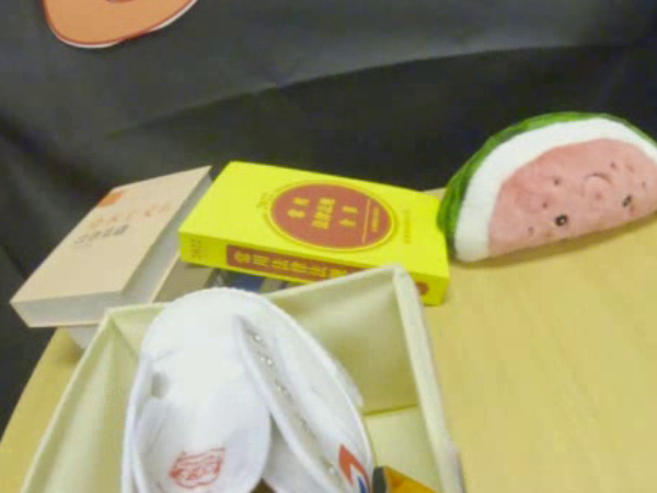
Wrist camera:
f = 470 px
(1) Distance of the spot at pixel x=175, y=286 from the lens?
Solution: 45.0 centimeters
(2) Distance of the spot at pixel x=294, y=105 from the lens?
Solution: 70.2 centimeters
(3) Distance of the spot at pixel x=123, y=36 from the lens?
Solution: 62.5 centimeters
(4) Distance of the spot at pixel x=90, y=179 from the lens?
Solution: 74.8 centimeters
